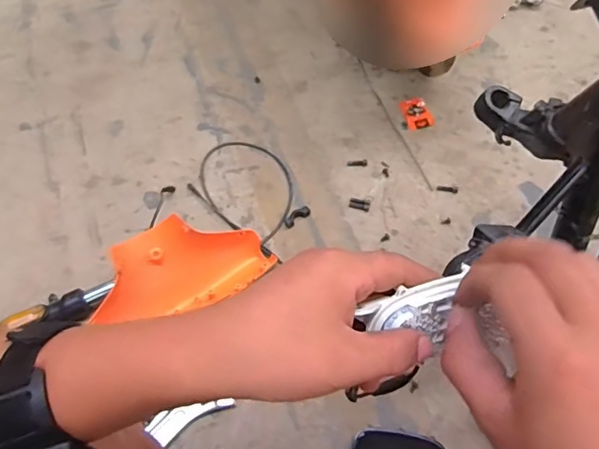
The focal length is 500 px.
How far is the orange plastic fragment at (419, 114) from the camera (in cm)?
101.0
